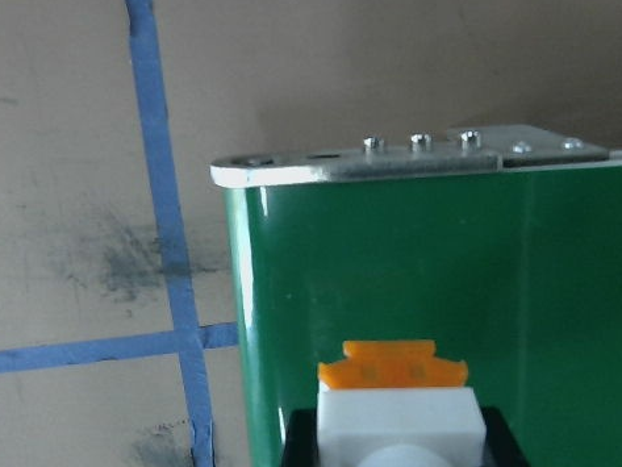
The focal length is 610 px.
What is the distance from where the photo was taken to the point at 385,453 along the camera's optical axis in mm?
134

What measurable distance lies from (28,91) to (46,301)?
83mm

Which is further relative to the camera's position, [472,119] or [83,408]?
[83,408]

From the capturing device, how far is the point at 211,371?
0.263 meters

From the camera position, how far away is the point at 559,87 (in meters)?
0.235

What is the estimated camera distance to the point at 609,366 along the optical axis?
0.192 m

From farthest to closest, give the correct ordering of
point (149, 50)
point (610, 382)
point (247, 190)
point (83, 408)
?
point (83, 408), point (149, 50), point (610, 382), point (247, 190)

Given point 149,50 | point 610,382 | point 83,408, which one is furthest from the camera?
point 83,408

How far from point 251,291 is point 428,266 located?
52mm

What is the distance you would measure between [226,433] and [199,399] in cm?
2.0

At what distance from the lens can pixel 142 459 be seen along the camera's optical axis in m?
0.274

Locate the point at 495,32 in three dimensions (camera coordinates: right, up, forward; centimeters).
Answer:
(7.1, 7.8, 22.9)

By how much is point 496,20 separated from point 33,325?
0.221m

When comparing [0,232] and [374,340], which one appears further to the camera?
[0,232]

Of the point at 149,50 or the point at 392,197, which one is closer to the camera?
the point at 392,197

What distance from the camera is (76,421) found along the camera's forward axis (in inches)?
10.55

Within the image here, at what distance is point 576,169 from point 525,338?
0.055m

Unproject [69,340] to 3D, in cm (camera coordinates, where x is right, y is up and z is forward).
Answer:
(-9.9, -4.4, 25.8)

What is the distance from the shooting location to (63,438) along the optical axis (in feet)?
0.886

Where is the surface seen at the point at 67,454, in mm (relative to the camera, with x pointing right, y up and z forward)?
(-105, -96, 272)

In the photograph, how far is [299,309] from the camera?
0.180 meters

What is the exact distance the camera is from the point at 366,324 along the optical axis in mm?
183

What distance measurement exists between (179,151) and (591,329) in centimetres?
16.0
